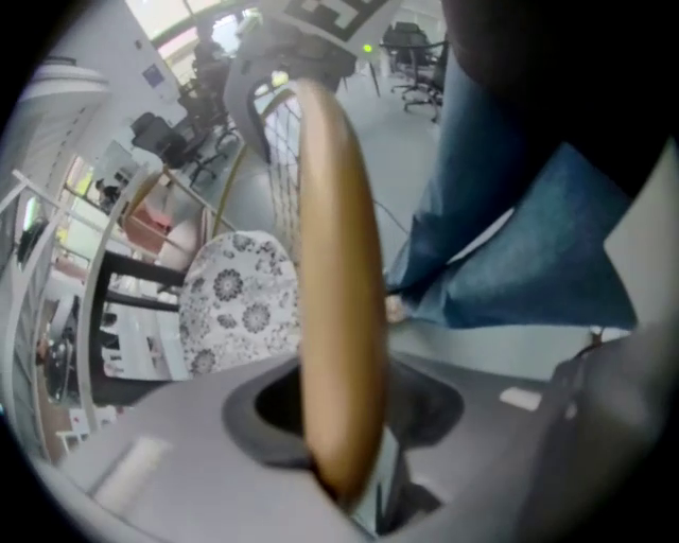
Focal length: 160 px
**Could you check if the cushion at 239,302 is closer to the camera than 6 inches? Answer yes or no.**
No

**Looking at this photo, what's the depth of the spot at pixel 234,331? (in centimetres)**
31.4 centimetres or so.

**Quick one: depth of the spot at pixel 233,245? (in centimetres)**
It's about 33.5 centimetres away.

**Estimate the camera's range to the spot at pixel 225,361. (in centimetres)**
28.7 centimetres from the camera.

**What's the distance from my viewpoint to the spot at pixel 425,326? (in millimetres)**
674 millimetres or so.

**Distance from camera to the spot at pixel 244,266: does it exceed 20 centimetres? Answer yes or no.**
Yes

